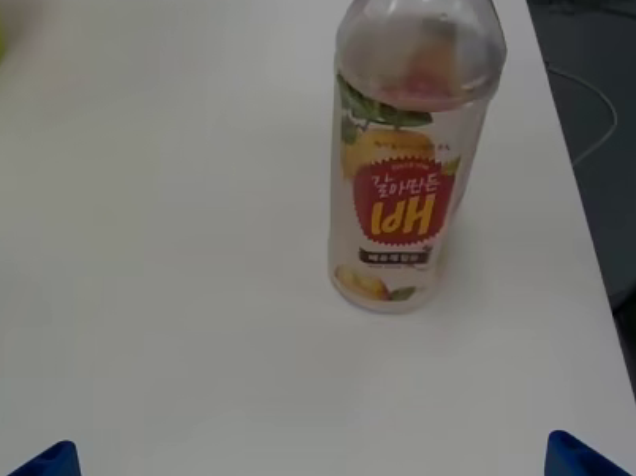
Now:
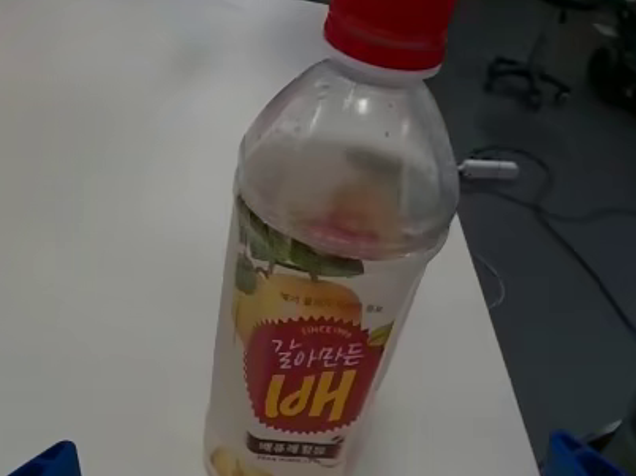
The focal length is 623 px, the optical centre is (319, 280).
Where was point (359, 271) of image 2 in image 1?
[429, 120]
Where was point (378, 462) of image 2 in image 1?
[464, 270]
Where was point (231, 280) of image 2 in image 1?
[338, 136]
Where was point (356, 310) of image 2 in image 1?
[430, 149]
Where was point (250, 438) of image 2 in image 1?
[362, 252]
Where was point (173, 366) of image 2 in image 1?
[297, 207]
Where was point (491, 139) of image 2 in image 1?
out of view
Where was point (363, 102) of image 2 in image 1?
out of view
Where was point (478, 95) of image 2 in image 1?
out of view
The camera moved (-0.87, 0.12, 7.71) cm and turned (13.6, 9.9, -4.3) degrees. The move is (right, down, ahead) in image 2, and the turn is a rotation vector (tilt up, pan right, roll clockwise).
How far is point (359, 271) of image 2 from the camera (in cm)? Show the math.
In image 1: (429, 120)
Lens distortion: small
Corrected for the turn = (429, 120) rotated by (-13.6, -9.9, 4.3) degrees = (324, 277)
Parallax in x = 324 - 359 = -35 px
Pixels from centre = 324 - 319 = 5 px
Depth = (focal length * move right - pixels from centre * move ahead) / parallax = (623 * (-0.87) - 5 * 7.71) / (-35) = (-542.01 - 38.55) / (-35) = -580.56 / (-35) = 16.6 cm
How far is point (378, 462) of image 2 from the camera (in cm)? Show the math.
In image 1: (464, 270)
Lens distortion: small
Corrected for the turn = (464, 270) rotated by (-13.6, -9.9, 4.3) degrees = (351, 426)
Parallax in y = 426 - 462 = -36 px
Pixels from centre = 426 - 280 = 146 px
Depth = (focal length * move down - pixels from centre * move ahead) / parallax = (623 * 0.12 - 146 * 7.71) / (-36) = (74.76 - 1125.66) / (-36) = -1050.9 / (-36) = 29.2 cm
